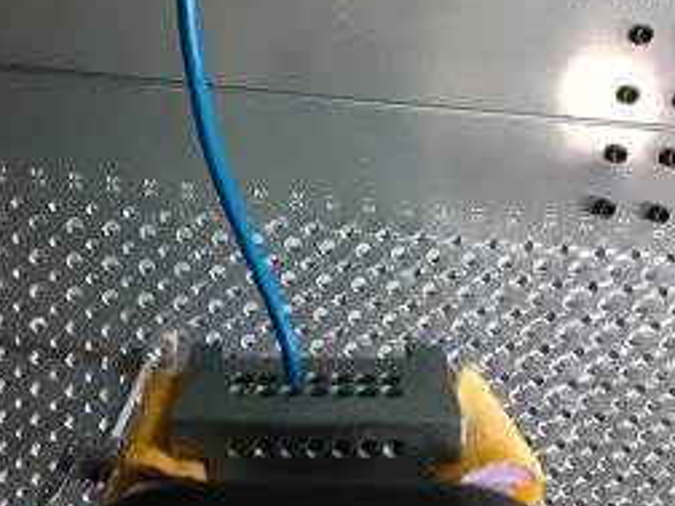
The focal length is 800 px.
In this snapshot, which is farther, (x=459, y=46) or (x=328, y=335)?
(x=328, y=335)

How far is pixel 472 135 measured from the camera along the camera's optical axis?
43.6cm

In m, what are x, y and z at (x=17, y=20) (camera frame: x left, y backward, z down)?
(0.162, -0.409, -0.118)

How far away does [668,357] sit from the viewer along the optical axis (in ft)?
1.564

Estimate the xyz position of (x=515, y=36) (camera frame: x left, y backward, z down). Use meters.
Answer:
(-0.091, -0.423, -0.111)

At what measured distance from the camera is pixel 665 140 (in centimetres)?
44.2

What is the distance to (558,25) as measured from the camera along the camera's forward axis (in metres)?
0.423

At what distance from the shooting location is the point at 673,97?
1.429ft

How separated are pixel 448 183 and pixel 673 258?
0.135m

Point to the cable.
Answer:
[229, 196]

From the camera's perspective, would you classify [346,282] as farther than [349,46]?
Yes

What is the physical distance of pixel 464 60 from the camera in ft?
1.395

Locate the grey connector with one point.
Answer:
(314, 413)

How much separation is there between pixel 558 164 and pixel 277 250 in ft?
0.522

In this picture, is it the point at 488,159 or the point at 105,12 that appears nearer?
the point at 105,12

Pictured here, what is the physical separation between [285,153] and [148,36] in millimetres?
92

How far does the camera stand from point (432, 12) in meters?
0.418

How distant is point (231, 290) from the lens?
0.454 m

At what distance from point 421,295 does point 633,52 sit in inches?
6.59
